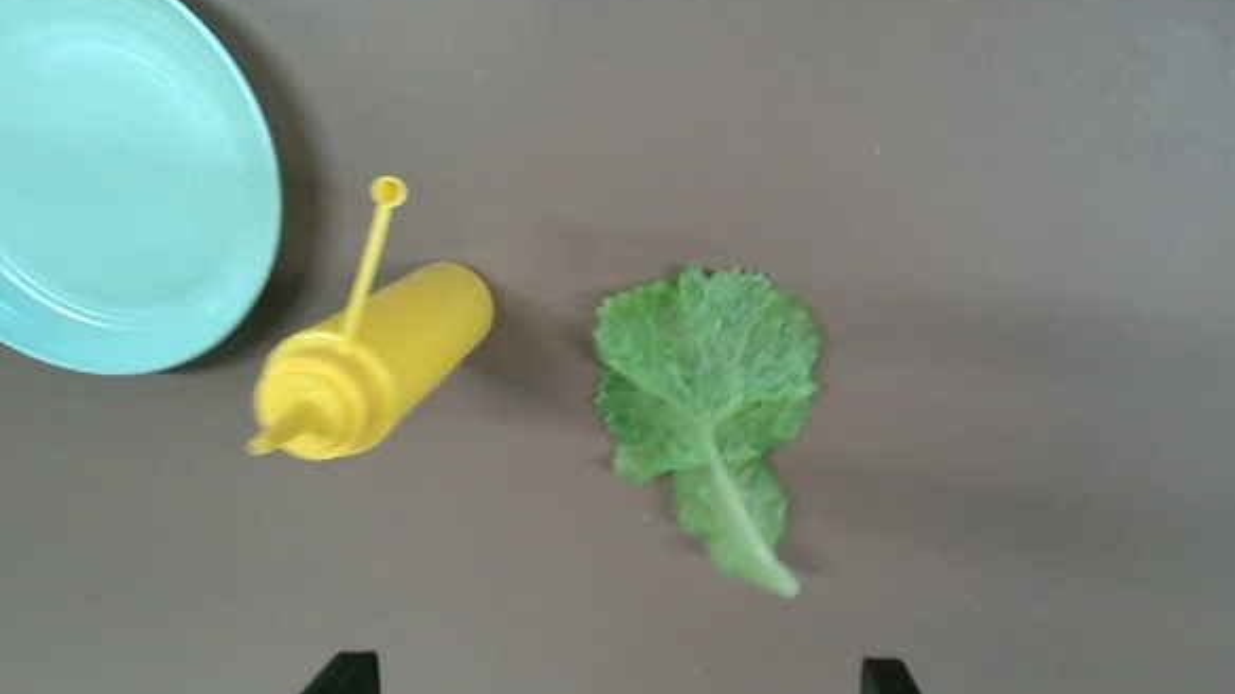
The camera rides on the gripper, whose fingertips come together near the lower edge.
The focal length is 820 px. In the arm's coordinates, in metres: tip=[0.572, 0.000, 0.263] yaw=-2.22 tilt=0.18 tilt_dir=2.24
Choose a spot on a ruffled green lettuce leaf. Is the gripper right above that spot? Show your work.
Ruffled green lettuce leaf: pixel (707, 388)
Going straight down, the gripper lands at: (677, 355)
Offset right in the picture ≈ 0.015 m
Offset up in the picture ≈ -0.016 m
Picture right, in the arm's axes = (cos(yaw), sin(yaw)) = (cos(-2.22), sin(-2.22)) = (-0.605, -0.797)
Picture up, in the arm's axes = (-sin(yaw), cos(yaw)) = (0.797, -0.605)
Move = offset right · picture right + offset up · picture up = 0.015 · (-0.605, -0.797) + (-0.016) · (0.797, -0.605) = (-0.022, -0.002) m
Target = tip + move = (0.572, 0.000) + (-0.022, -0.002) = (0.550, -0.002) m
Distance to move = √((-0.022)² + (-0.002)²) = 0.022 m
Lined up (within 0.02 m)? 0.022 ≥ 0.02, so no
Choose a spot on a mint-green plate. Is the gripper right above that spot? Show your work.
Mint-green plate: pixel (104, 163)
Going straight down, the gripper lands at: (677, 355)
Offset right in the picture ≈ -0.280 m
Offset up in the picture ≈ 0.094 m
Picture right, in the arm's axes = (cos(yaw), sin(yaw)) = (cos(-2.22), sin(-2.22)) = (-0.605, -0.797)
Picture up, in the arm's axes = (-sin(yaw), cos(yaw)) = (0.797, -0.605)
Move = offset right · picture right + offset up · picture up = -0.280 · (-0.605, -0.797) + 0.094 · (0.797, -0.605) = (0.244, 0.166) m
Target = tip + move = (0.572, 0.000) + (0.244, 0.166) = (0.816, 0.166) m
Distance to move = √(0.244² + 0.166²) = 0.295 m
Lined up (within 0.02 m)? 0.295 ≥ 0.02, so no
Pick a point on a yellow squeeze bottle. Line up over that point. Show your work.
Yellow squeeze bottle: pixel (373, 364)
Going straight down, the gripper lands at: (677, 355)
Offset right in the picture ≈ -0.101 m
Offset up in the picture ≈ 0.029 m
Picture right, in the arm's axes = (cos(yaw), sin(yaw)) = (cos(-2.22), sin(-2.22)) = (-0.605, -0.797)
Picture up, in the arm's axes = (-sin(yaw), cos(yaw)) = (0.797, -0.605)
Move = offset right · picture right + offset up · picture up = -0.101 · (-0.605, -0.797) + 0.029 · (0.797, -0.605) = (0.084, 0.063) m
Target = tip + move = (0.572, 0.000) + (0.084, 0.063) = (0.656, 0.063) m
Distance to move = √(0.084² + 0.063²) = 0.105 m
Already lined up (within 0.02 m)? 0.105 ≥ 0.02, so no
